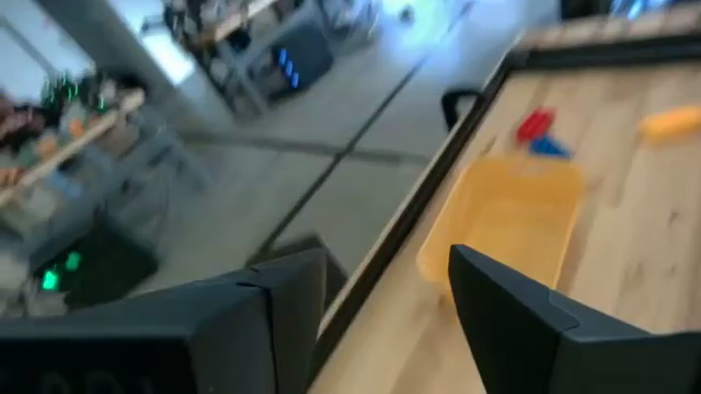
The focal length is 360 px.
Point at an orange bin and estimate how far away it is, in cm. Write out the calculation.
Location: (507, 215)
Edges: (433, 227), (574, 222)
Apparent size = √((574 - 433)² + (227 - 222)²) = 141 px
Physical size ≈ 18.2 cm
Distance = focal length × physical size / apparent size = 360 × 18.2 / 141 = 46.5 cm
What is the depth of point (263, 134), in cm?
311.8
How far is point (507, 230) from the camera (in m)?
0.472
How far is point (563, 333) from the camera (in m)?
0.057
